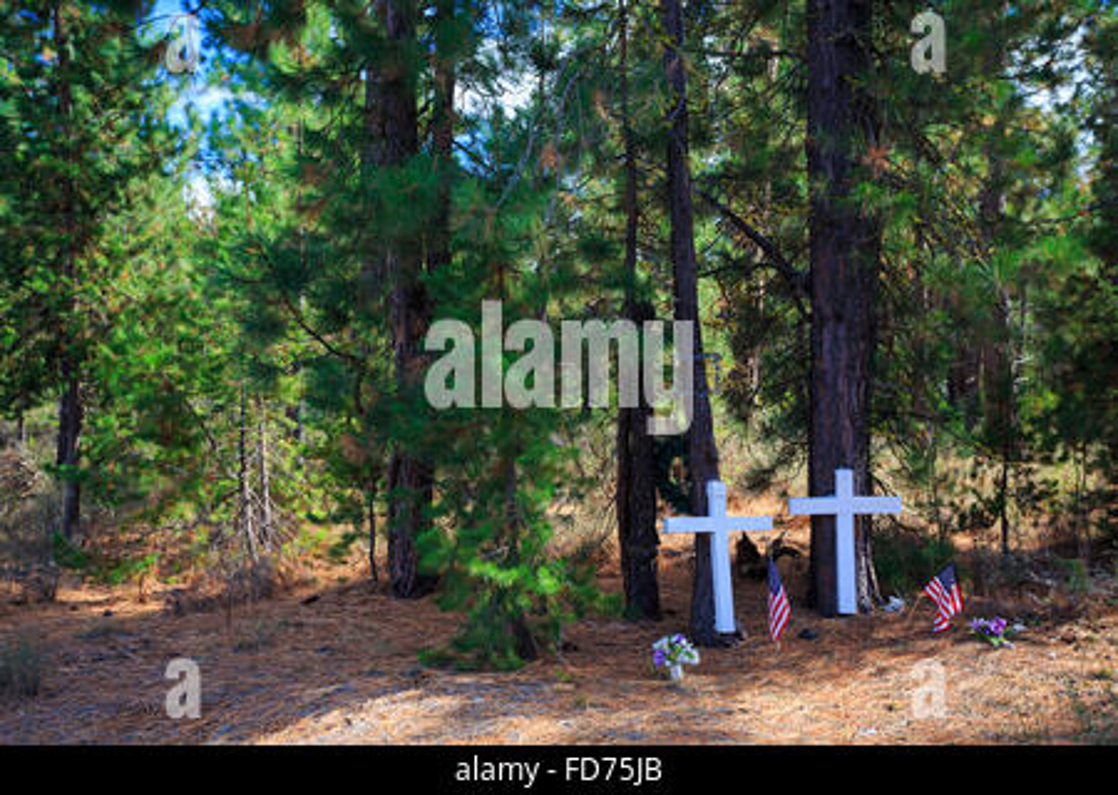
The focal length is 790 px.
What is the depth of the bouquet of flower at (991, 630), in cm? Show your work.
Edge pixels: (971, 630), (1010, 630)
Actual size: about 30.6 cm
Size in the image = 1010 - 971 = 39 px
Depth = focal length * actual size / size in the image = 790 * 30.6 / 39 = 619.8 cm
